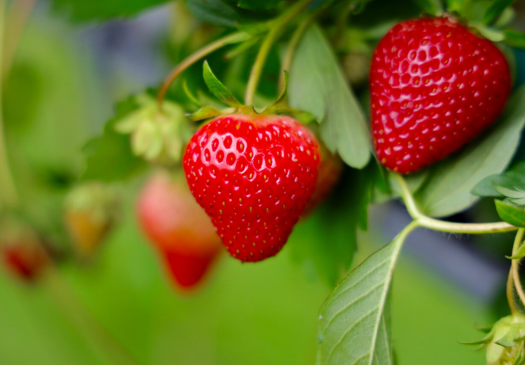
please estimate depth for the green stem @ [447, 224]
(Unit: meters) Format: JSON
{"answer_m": 0.150}
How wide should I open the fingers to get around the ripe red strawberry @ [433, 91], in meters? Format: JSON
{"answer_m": 0.033}
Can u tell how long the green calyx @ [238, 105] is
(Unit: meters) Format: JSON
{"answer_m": 0.031}
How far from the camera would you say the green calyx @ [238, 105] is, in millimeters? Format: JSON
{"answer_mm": 158}
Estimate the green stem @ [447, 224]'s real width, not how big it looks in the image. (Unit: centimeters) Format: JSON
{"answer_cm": 0.2}
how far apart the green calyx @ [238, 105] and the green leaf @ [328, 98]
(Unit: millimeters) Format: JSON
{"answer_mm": 25}
